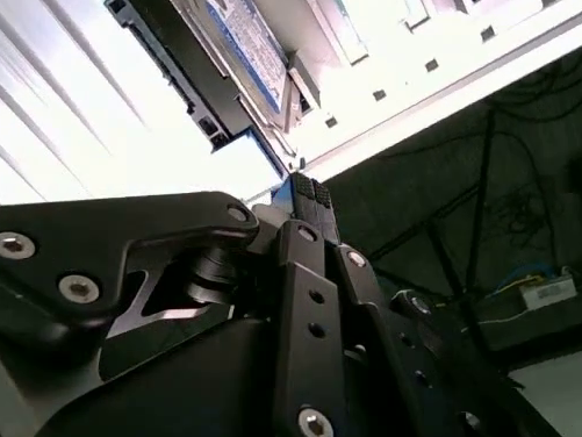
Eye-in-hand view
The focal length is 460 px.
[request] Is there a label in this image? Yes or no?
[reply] yes
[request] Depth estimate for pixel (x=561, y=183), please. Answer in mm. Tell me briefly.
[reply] It's about 1304 millimetres away.
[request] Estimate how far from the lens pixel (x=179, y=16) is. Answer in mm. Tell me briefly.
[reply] About 168 millimetres from the camera.
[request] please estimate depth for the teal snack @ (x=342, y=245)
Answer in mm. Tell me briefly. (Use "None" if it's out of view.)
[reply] None
